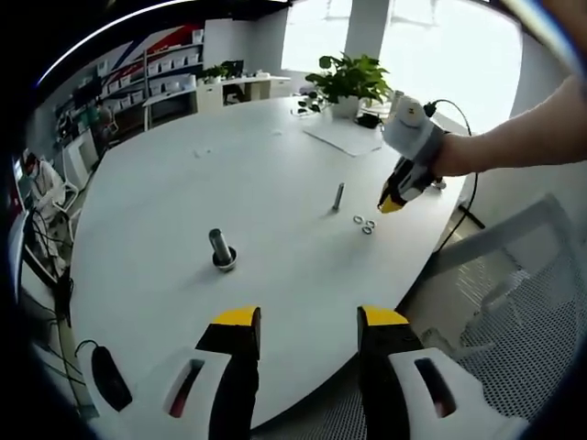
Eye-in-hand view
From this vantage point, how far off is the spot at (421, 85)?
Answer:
Maybe 175.6 cm.
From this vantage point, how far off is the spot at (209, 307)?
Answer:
Maybe 21.6 cm.
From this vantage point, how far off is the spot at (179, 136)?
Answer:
Maybe 59.5 cm.
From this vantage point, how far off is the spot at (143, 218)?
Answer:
Maybe 30.1 cm.
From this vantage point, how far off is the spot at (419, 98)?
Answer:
Maybe 188.2 cm.
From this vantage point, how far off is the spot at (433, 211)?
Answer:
Maybe 41.1 cm.
